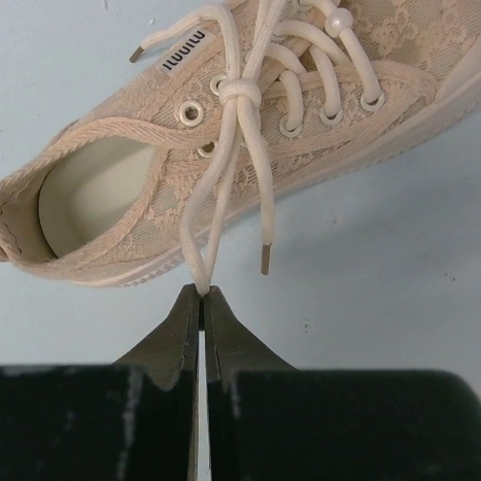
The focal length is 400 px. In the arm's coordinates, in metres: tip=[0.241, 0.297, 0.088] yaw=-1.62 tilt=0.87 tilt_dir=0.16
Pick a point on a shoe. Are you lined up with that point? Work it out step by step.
Shoe: pixel (279, 95)
Spot straight below the gripper: (235, 271)
Gap right in the picture ≈ 0.027 m
Gap up in the picture ≈ 0.072 m
Picture right, in the arm's axes = (cos(yaw), sin(yaw)) = (cos(-1.62), sin(-1.62)) = (-0.049, -0.999)
Picture up, in the arm's axes = (-sin(yaw), cos(yaw)) = (0.999, -0.049)
Move = gap right × picture right + gap up × picture up = 0.027 × (-0.049, -0.999) + 0.072 × (0.999, -0.049) = (0.071, -0.031) m
New position = tip + move = (0.241, 0.297) + (0.071, -0.031) = (0.312, 0.266) m
Length of the move = √(0.071² + (-0.031)²) = 0.077 m
Lined up (within 0.02 m)? 0.077 ≥ 0.02, so no
